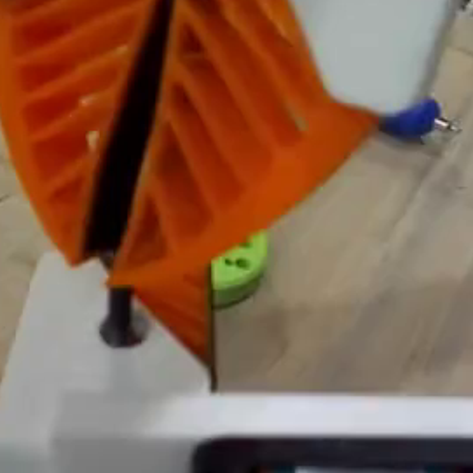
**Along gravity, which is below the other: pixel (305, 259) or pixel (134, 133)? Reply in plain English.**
The one that's lower is pixel (305, 259).

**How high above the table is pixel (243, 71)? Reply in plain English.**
Relative to the table, the height of pixel (243, 71) is 24.1 centimeters.

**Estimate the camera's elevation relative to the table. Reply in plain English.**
The lens's height over the table is 28.4 centimeters.

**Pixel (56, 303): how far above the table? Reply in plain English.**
Relative to the table, the height of pixel (56, 303) is 17.8 centimeters.

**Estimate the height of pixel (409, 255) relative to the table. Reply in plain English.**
Relative to the table, the height of pixel (409, 255) is 0.0 centimeters.

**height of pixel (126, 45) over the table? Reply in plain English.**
Measured up from the table, pixel (126, 45) is at 23.6 centimeters.

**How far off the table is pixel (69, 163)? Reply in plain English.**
Pixel (69, 163) is 21.4 centimeters above the table.

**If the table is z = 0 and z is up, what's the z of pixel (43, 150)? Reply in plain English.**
Relative to the table, the height of pixel (43, 150) is 21.7 centimeters.

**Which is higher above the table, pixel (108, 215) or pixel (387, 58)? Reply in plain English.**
Of pixel (108, 215) and pixel (387, 58), pixel (387, 58) is higher.

